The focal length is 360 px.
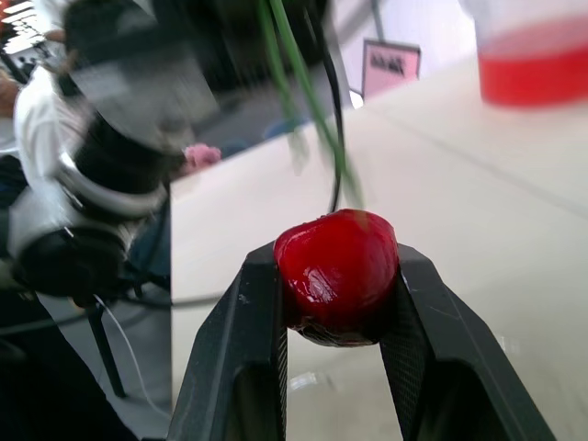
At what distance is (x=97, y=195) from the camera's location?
0.709ft

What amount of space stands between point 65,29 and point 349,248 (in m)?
0.173

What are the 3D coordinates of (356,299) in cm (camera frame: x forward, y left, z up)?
(6.7, -1.1, -1.5)

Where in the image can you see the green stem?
(317, 110)

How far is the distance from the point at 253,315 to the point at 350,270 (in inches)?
0.79

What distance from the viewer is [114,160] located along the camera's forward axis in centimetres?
20.2

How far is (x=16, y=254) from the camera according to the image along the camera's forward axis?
0.217 m

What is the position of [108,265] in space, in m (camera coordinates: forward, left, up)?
(0.239, 0.124, -0.030)

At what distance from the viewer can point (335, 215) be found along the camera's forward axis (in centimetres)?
7.7

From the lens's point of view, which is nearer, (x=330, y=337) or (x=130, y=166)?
(x=330, y=337)

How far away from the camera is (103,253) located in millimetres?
233

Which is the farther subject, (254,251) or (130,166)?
(130,166)

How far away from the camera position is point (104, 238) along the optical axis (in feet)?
0.759

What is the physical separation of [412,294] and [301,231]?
25mm

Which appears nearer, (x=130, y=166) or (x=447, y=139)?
(x=130, y=166)

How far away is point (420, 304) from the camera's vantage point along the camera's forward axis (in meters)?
0.063

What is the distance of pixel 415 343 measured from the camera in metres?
0.061
